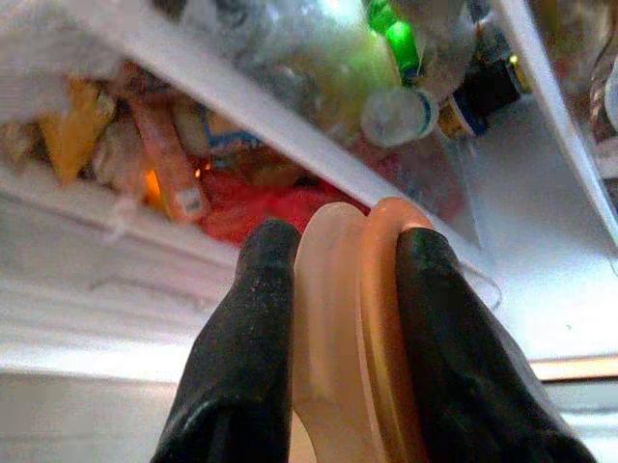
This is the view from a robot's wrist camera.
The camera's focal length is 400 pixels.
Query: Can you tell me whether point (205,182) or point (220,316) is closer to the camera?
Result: point (220,316)
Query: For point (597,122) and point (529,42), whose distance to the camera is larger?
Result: point (597,122)
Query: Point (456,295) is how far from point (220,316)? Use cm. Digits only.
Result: 4.0
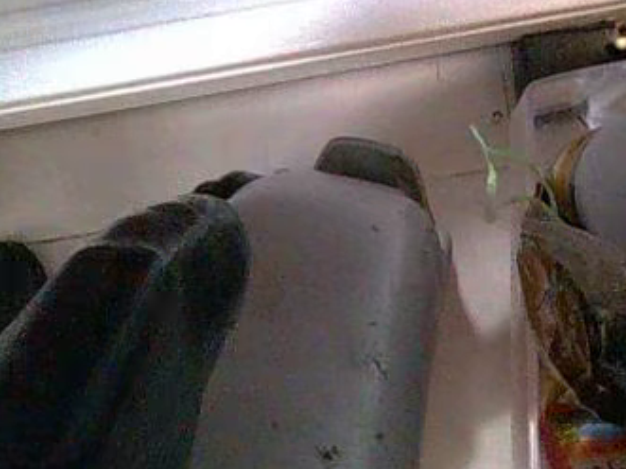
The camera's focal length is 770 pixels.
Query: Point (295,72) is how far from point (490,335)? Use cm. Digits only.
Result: 25.1
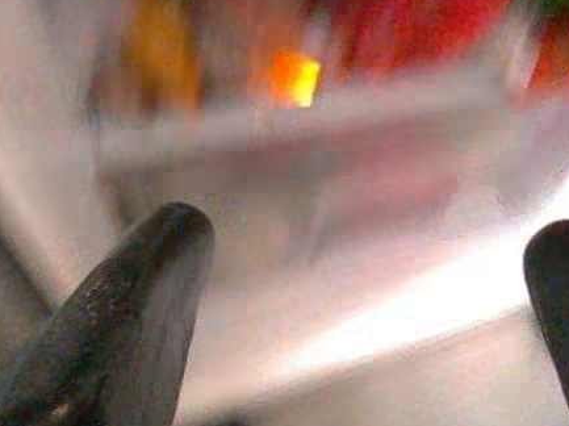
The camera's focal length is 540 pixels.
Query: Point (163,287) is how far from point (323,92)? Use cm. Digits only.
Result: 41.6
